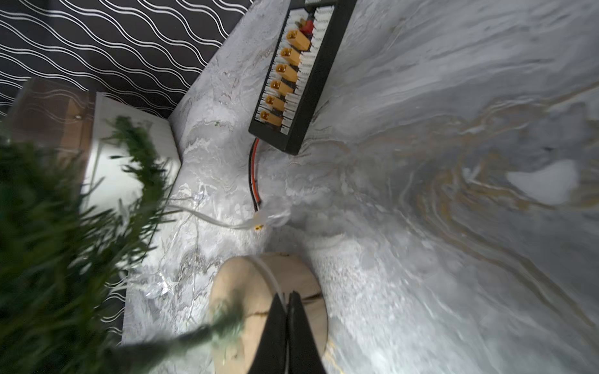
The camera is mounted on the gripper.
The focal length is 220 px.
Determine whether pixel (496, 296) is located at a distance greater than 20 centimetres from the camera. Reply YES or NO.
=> NO
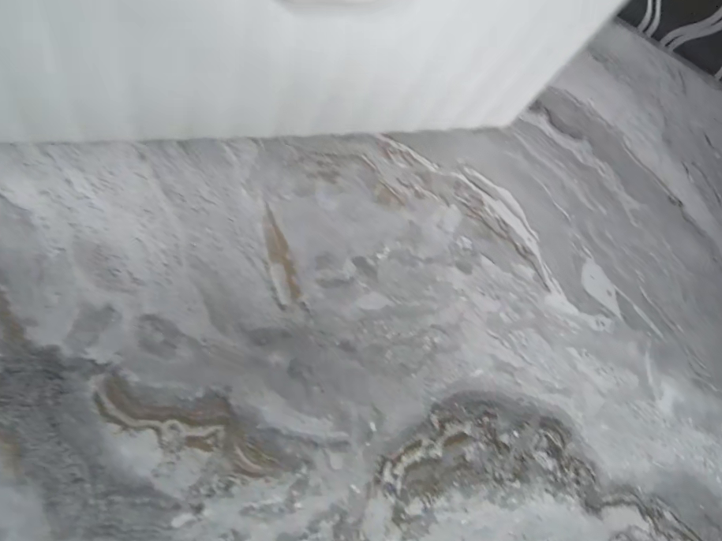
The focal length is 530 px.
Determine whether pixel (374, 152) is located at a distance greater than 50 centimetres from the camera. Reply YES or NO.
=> NO
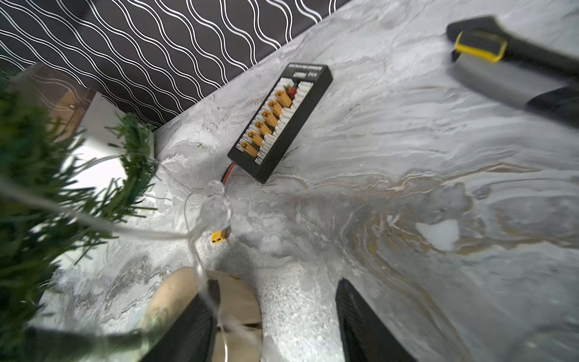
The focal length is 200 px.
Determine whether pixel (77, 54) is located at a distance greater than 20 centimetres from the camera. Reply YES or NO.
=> YES
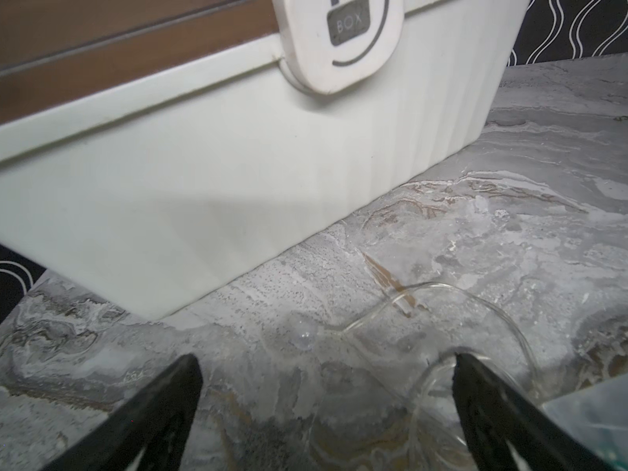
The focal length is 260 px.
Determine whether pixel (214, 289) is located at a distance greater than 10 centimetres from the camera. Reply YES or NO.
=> YES
